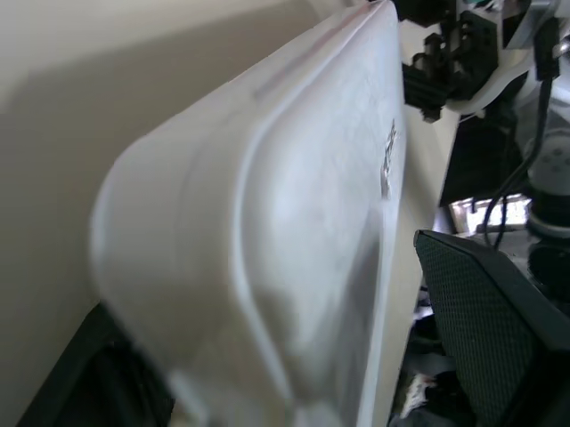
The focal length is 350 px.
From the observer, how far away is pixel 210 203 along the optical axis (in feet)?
0.210

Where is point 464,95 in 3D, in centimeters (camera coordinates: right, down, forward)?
(11.7, -7.8, 22.7)

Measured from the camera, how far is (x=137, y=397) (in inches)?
2.62

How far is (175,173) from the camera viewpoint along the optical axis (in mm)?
67

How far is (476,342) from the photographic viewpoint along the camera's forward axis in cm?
7.0

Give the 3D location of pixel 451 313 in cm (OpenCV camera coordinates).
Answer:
(3.8, 2.3, 8.0)

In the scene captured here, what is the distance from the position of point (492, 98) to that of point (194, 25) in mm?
188

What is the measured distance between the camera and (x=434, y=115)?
0.779 ft

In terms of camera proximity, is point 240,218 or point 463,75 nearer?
point 240,218

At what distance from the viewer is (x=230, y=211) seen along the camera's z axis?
0.212 ft

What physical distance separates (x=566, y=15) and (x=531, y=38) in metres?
0.017

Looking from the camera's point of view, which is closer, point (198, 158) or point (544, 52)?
point (198, 158)

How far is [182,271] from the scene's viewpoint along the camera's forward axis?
0.062m

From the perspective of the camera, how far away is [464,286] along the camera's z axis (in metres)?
0.075

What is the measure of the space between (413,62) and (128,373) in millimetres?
252

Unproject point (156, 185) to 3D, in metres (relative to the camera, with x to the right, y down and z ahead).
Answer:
(-0.024, -0.006, 0.066)

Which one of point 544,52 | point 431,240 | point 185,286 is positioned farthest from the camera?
point 544,52

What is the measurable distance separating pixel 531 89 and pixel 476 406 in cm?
23.2

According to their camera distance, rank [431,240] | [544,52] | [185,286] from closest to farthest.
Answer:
[185,286], [431,240], [544,52]

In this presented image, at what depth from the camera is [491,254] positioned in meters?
0.073

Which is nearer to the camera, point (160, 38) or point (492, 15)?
point (160, 38)

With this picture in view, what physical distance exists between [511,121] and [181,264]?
0.830ft
